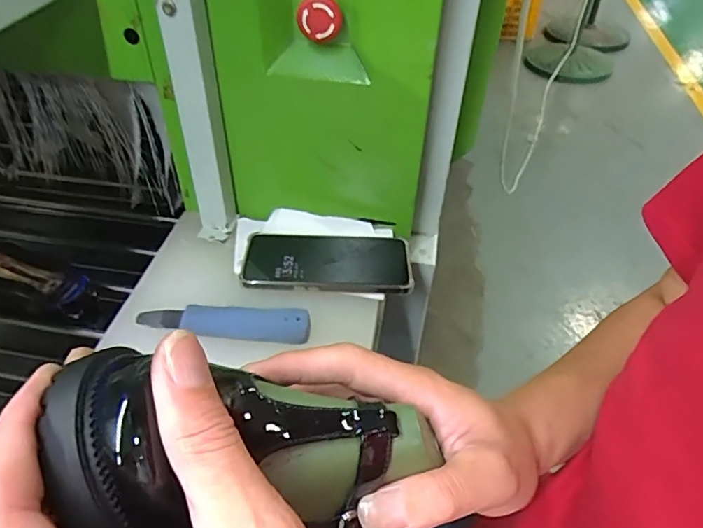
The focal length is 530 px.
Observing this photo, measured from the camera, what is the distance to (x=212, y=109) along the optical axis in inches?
19.62

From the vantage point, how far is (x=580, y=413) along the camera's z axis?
0.328 metres

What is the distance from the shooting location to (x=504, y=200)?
216.0 cm

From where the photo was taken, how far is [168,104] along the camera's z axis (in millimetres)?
509

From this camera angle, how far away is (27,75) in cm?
53.7

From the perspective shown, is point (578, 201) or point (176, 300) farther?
point (578, 201)

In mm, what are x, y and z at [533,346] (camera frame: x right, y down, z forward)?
(483, 219, 1421)

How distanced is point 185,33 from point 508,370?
1.163m

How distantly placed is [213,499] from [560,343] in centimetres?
141.1

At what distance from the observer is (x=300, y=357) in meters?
0.247

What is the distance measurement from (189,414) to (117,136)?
0.493 m

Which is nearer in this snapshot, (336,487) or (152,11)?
(336,487)

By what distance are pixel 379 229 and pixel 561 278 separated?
177.8 centimetres

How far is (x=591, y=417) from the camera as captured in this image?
333 mm

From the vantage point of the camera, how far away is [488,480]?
240 millimetres

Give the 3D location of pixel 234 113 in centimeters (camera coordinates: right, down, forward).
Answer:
(-11.8, -15.1, 52.4)

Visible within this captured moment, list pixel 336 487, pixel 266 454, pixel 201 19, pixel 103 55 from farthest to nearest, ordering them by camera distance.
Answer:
pixel 103 55 → pixel 201 19 → pixel 336 487 → pixel 266 454

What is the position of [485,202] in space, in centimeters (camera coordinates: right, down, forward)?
(53.1, -24.4, 212.3)

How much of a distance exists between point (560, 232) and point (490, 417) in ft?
6.832

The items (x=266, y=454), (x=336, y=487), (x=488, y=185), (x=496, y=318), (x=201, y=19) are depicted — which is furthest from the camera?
(x=488, y=185)

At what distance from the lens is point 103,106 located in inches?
21.86

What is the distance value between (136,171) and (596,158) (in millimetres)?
2180

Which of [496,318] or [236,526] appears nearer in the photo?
[236,526]
